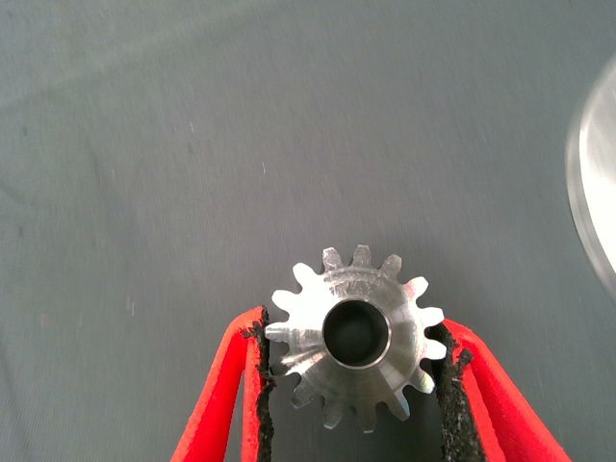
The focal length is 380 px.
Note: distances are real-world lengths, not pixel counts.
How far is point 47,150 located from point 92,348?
6.8 centimetres

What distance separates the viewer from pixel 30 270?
113mm

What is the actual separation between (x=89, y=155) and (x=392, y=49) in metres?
0.111

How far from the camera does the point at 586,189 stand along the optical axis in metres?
0.115

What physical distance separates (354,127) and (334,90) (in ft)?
0.052

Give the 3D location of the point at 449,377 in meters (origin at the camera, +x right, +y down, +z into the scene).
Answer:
(0.029, 0.031, 0.081)

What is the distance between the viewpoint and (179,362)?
0.106m

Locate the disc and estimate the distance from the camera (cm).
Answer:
(599, 184), 11.5 cm

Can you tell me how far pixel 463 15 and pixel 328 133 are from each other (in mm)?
71

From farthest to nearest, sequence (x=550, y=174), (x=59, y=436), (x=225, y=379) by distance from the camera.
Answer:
1. (x=550, y=174)
2. (x=59, y=436)
3. (x=225, y=379)

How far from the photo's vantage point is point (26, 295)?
0.364 feet

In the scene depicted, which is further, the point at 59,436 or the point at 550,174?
the point at 550,174

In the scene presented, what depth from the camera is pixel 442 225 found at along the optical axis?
117mm

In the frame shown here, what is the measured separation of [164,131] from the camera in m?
0.125

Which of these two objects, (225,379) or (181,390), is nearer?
(225,379)

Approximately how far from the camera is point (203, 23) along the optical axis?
0.451 feet

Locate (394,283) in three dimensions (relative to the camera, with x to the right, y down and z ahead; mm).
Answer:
(18, 11, 85)

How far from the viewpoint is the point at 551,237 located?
116 mm
